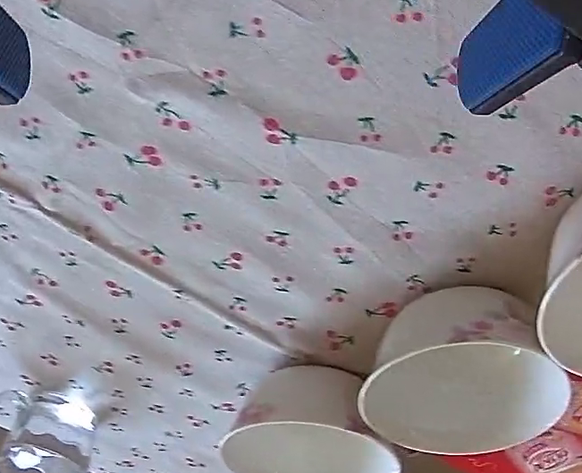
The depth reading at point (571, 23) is 8.7 centimetres.
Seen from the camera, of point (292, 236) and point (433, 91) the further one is point (292, 236).
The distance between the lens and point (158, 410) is 46.4 centimetres.
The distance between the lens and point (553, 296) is 26.9 centimetres.
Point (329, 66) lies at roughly 25.5 centimetres from the camera.
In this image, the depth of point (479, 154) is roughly 27.4 centimetres.
